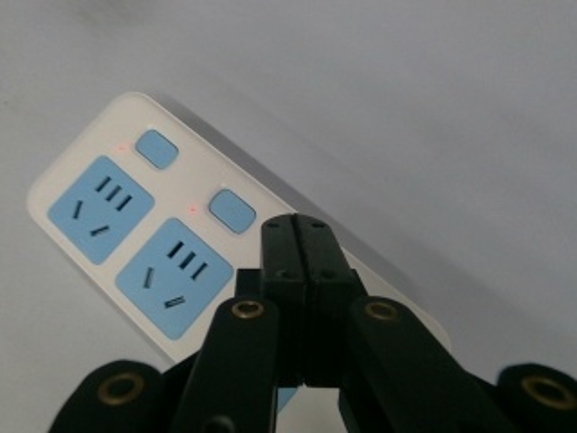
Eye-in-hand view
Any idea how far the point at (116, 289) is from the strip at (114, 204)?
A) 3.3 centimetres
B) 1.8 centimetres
A
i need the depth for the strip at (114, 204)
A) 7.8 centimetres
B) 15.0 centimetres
B
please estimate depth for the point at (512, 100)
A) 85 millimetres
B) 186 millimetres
B
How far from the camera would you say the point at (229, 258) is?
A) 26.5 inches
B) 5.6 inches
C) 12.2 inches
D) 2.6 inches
B
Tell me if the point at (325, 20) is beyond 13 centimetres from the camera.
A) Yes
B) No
A
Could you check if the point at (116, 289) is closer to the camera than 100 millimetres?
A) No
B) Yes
A
